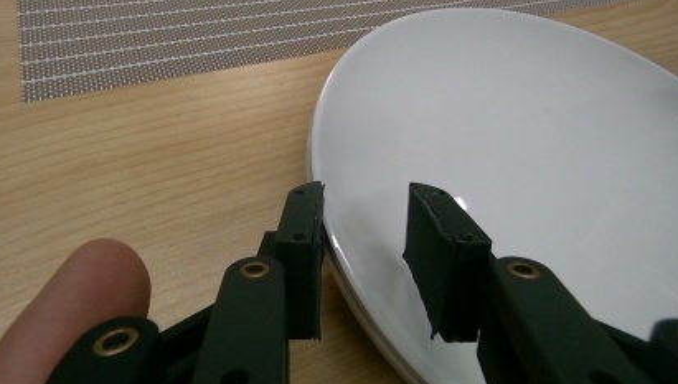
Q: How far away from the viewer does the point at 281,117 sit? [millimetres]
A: Relative to the camera, the point at 281,117 sits at a depth of 167 millimetres.
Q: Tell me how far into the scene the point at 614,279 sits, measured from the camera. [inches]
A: Along the camera's viewing axis, the point at 614,279 is 5.4 inches out.
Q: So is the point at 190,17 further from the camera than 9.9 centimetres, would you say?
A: Yes
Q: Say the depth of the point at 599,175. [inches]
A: The distance from the camera to the point at 599,175 is 6.9 inches.
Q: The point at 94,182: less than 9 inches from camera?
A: Yes
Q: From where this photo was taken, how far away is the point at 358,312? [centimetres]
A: In camera coordinates, the point at 358,312 has a depth of 9.0 centimetres.
